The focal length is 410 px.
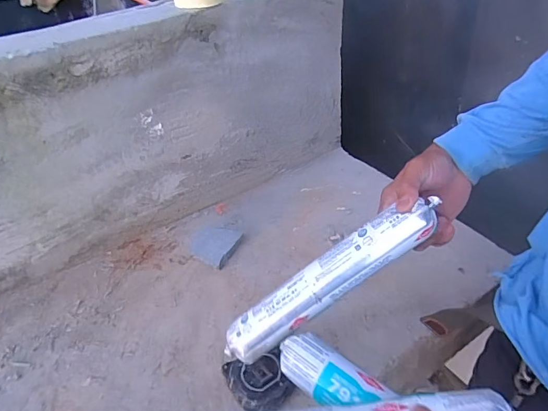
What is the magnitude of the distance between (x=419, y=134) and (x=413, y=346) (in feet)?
2.091

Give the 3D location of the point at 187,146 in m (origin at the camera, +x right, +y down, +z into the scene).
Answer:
(-0.165, -0.113, 0.767)

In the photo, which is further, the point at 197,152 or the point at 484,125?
the point at 197,152

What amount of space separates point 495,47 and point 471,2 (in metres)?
0.106

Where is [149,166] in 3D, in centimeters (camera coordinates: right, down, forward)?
(-23.0, -7.3, 74.4)

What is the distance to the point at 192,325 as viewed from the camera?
655mm

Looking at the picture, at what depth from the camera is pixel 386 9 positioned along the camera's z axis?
101.7cm

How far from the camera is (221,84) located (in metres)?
0.732

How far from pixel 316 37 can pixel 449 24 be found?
33.7 centimetres

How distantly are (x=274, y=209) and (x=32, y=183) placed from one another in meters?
0.447

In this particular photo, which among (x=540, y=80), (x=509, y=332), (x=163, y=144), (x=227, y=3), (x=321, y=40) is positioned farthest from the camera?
(x=321, y=40)

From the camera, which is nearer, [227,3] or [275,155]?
[227,3]

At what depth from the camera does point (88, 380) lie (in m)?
0.595

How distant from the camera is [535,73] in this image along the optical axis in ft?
1.388

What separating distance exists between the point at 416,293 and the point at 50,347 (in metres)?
0.584

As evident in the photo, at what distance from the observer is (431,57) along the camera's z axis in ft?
3.214

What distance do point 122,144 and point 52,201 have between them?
148 mm

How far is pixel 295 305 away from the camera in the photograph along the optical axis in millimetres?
454

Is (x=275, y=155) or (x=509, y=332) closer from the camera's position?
(x=509, y=332)

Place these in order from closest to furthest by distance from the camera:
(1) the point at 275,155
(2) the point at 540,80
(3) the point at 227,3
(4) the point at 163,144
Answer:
(2) the point at 540,80 < (3) the point at 227,3 < (4) the point at 163,144 < (1) the point at 275,155

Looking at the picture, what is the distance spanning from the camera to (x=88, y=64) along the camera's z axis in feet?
1.940

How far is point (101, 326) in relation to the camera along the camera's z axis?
0.663 meters

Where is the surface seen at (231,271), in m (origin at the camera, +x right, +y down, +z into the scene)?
(-0.076, 0.115, 0.736)
